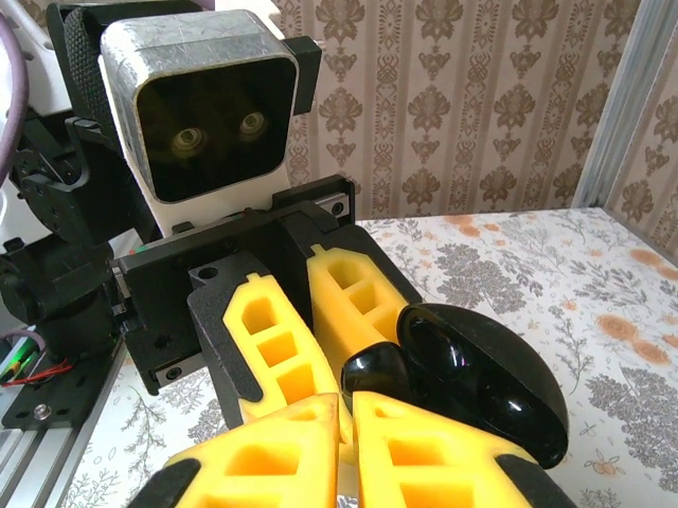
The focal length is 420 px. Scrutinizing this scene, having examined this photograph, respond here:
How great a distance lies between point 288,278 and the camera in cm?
15.3

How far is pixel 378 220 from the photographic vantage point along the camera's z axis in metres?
0.675

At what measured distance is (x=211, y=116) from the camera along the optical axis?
10.4cm

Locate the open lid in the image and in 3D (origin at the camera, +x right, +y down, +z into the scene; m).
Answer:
(498, 386), at (0.035, 0.030, 0.092)

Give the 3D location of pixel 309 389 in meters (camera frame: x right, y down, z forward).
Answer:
(-0.009, 0.037, 0.111)

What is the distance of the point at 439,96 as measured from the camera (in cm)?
65.4

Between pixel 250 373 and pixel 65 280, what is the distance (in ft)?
1.127

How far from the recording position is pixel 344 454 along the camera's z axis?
98 millimetres

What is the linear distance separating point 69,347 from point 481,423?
0.440m

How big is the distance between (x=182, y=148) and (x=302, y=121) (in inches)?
22.77

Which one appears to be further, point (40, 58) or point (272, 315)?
point (40, 58)

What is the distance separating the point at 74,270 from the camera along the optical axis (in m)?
0.372

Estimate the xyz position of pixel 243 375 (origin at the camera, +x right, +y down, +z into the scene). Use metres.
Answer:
(-0.025, 0.031, 0.105)

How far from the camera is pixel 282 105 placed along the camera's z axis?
11.4 cm

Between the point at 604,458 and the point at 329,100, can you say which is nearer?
the point at 604,458

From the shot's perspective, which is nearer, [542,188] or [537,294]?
[537,294]

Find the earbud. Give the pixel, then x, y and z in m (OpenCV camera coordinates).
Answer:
(384,370), at (0.010, 0.029, 0.103)

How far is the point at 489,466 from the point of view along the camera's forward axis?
60 millimetres

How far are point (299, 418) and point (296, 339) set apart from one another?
0.037 metres
